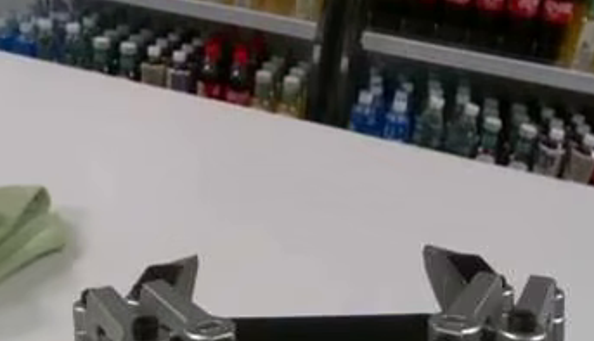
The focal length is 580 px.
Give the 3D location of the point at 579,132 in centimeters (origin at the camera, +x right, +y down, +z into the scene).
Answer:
(65.6, -8.9, 132.1)

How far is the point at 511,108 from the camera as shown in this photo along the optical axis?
55.67 inches

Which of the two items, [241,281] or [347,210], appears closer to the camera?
[241,281]

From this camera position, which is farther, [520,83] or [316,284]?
[520,83]

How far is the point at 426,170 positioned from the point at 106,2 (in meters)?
1.376

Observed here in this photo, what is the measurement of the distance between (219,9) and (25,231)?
3.335ft

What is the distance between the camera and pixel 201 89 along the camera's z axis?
1434 millimetres

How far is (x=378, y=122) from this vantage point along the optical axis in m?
1.383

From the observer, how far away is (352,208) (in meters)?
0.492

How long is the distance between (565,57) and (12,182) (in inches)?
45.88

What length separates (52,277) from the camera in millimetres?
378

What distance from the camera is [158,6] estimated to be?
136.1 centimetres

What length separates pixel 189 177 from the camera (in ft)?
1.639

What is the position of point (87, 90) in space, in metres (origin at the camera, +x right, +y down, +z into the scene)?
(-0.226, -0.086, 0.616)

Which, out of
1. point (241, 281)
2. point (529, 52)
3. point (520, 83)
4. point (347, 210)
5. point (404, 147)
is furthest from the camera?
point (520, 83)

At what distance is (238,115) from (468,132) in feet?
2.801

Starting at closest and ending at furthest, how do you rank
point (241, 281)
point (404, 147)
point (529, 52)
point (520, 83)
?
point (241, 281) → point (404, 147) → point (529, 52) → point (520, 83)

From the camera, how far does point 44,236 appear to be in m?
0.398

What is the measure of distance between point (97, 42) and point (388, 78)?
76.3 cm

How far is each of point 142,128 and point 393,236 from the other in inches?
10.42

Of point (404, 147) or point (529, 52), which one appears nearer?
point (404, 147)

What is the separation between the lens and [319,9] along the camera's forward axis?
1314mm

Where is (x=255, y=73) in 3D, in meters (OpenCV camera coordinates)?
(-0.103, -0.243, 1.425)
